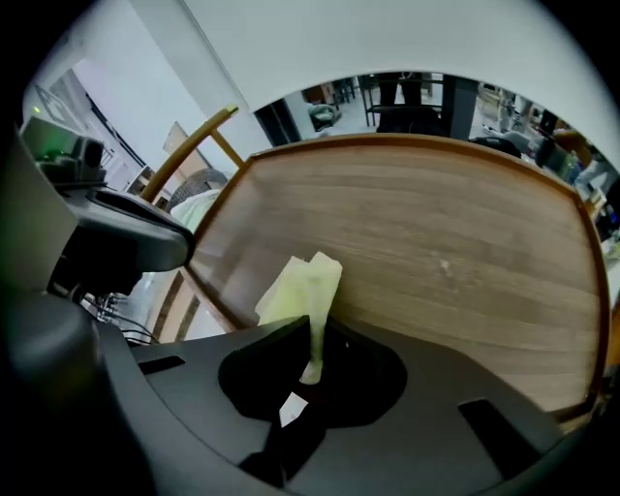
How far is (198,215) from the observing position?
0.60 m

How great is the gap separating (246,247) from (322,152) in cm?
19.1

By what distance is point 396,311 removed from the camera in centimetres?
9.7

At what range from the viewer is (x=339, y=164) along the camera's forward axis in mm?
191

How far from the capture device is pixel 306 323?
95mm

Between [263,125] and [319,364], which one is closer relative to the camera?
[319,364]

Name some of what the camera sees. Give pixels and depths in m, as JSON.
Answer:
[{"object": "shelf", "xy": [441, 257], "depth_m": 0.098}, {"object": "cloth", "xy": [302, 284], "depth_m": 0.122}]

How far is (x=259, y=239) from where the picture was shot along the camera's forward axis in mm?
183

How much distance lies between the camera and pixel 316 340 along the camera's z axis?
0.10 metres

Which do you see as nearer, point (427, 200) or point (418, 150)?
point (427, 200)

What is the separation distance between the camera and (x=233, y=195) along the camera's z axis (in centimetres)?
27.1

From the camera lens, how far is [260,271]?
160 mm

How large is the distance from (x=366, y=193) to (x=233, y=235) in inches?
7.68

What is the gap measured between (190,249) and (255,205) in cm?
15.6

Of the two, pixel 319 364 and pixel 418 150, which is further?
pixel 418 150

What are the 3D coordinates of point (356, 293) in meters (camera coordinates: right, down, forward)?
(0.033, 0.038, 0.114)

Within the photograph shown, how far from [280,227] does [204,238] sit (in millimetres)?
181

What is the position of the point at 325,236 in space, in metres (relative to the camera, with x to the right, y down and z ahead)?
(0.011, -0.009, 0.148)
